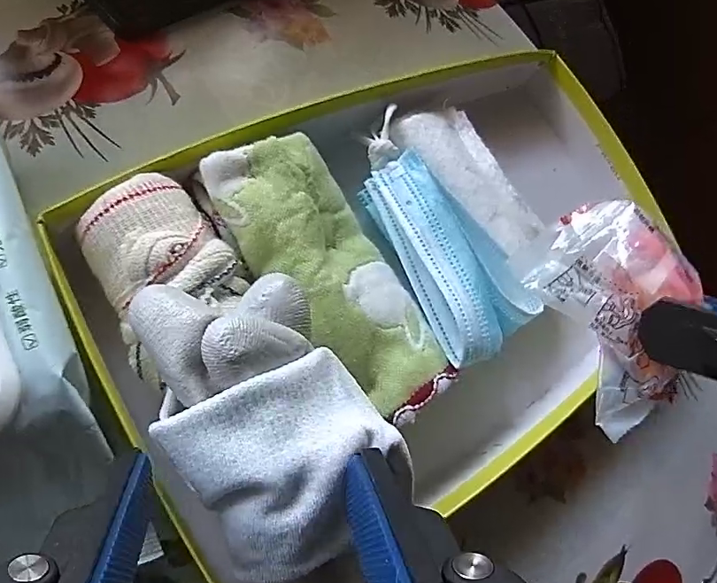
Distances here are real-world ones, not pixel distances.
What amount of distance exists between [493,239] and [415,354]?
0.203 feet

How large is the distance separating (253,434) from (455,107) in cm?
21.5

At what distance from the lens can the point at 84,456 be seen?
0.13 meters

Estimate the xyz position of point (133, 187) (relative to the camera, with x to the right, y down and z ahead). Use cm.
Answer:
(-7.2, -3.5, 16.4)

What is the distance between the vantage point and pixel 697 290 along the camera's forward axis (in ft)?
0.51

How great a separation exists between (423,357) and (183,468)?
92 mm

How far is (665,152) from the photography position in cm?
85.5

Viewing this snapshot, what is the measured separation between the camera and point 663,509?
0.26 meters

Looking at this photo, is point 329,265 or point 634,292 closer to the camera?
point 634,292

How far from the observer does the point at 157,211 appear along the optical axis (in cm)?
16.2

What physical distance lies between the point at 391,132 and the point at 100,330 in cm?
14.1

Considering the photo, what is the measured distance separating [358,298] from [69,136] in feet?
0.47

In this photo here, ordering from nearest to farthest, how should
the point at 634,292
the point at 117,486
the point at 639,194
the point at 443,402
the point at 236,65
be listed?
1. the point at 117,486
2. the point at 634,292
3. the point at 443,402
4. the point at 236,65
5. the point at 639,194

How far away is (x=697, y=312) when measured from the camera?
0.14 meters

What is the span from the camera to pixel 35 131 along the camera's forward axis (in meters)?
0.20

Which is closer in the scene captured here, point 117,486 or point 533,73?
point 117,486

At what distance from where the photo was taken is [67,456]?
0.408 ft

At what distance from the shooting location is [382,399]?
0.17m

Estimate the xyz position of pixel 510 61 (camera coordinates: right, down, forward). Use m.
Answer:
(0.086, -0.122, 0.269)

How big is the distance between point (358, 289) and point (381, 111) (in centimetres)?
9.4

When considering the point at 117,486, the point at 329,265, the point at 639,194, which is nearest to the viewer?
the point at 117,486

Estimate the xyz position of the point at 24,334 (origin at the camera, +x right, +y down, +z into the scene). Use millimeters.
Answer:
(-84, 10, 119)
